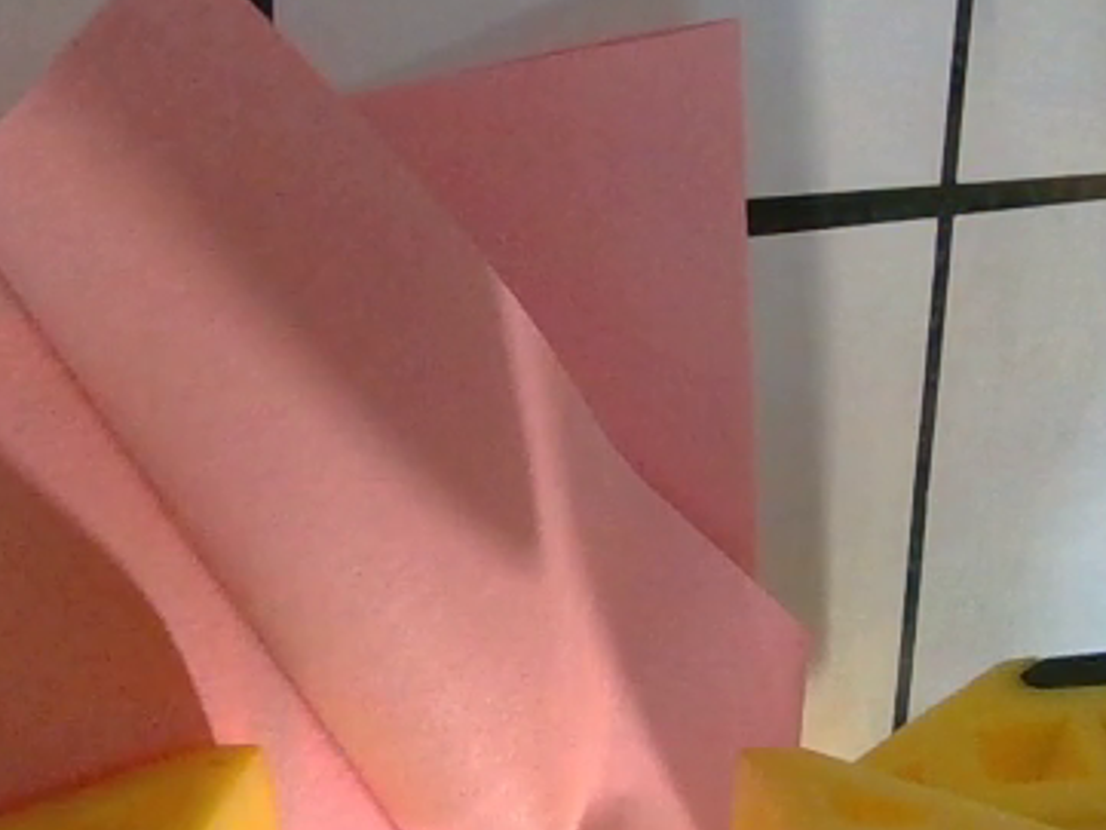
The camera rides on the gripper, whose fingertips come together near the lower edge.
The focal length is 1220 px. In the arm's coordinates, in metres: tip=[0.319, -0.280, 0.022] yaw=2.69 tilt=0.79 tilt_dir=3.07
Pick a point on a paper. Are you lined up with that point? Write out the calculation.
Paper: pixel (271, 479)
Where the gripper would land, going straight down: (418, 758)
Error right in the picture ≈ -0.013 m
Error up in the picture ≈ 0.026 m
Picture right, in the arm's axes = (cos(yaw), sin(yaw)) = (cos(2.69), sin(2.69)) = (-0.900, 0.436)
Picture up, in the arm's axes = (-sin(yaw), cos(yaw)) = (-0.436, -0.900)
Move = error right × picture right + error up × picture up = -0.013 × (-0.900, 0.436) + 0.026 × (-0.436, -0.900) = (0.000, -0.029) m
Goal = tip + move = (0.319, -0.280) + (0.000, -0.029) = (0.319, -0.309) m
Distance to move = √(0.000² + (-0.029)²) = 0.029 m
Lined up (within 0.02 m)? 0.029 ≥ 0.02, so no
